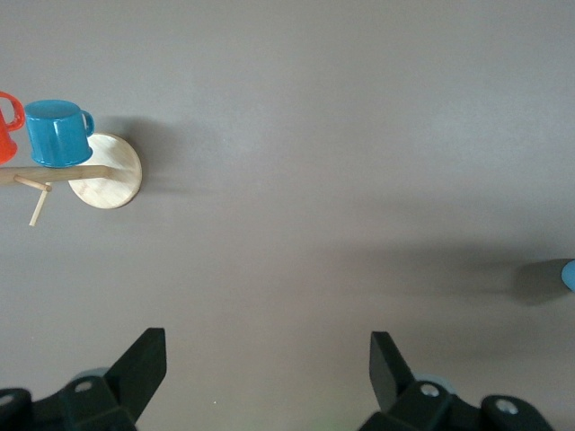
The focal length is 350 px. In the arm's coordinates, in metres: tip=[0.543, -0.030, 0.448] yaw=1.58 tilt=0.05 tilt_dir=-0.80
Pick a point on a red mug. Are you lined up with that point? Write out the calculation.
Red mug: at (9, 147)
Where the gripper would land: (293, 223)
Error right in the image ≈ -0.289 m
Error up in the image ≈ 0.117 m
Image right, in the arm's axes = (cos(yaw), sin(yaw)) = (cos(1.58), sin(1.58)) = (-0.009, 1.000)
Image up, in the arm's axes = (-sin(yaw), cos(yaw)) = (-1.000, -0.009)
Move = error right × image right + error up × image up = -0.289 × (-0.009, 1.000) + 0.117 × (-1.000, -0.009) = (-0.114, -0.290) m
Target = tip + move = (0.543, -0.030) + (-0.114, -0.290) = (0.429, -0.320) m
Length of the move = √((-0.114)² + (-0.290)²) = 0.312 m
Lined up (within 0.02 m)? 0.312 ≥ 0.02, so no
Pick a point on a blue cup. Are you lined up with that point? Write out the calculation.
Blue cup: at (58, 134)
Where the gripper would land: (293, 223)
Error right in the image ≈ -0.299 m
Error up in the image ≈ 0.142 m
Image right, in the arm's axes = (cos(yaw), sin(yaw)) = (cos(1.58), sin(1.58)) = (-0.009, 1.000)
Image up, in the arm's axes = (-sin(yaw), cos(yaw)) = (-1.000, -0.009)
Move = error right × image right + error up × image up = -0.299 × (-0.009, 1.000) + 0.142 × (-1.000, -0.009) = (-0.139, -0.300) m
Target = tip + move = (0.543, -0.030) + (-0.139, -0.300) = (0.404, -0.330) m
Length of the move = √((-0.139)² + (-0.300)²) = 0.331 m
Lined up (within 0.02 m)? 0.331 ≥ 0.02, so no
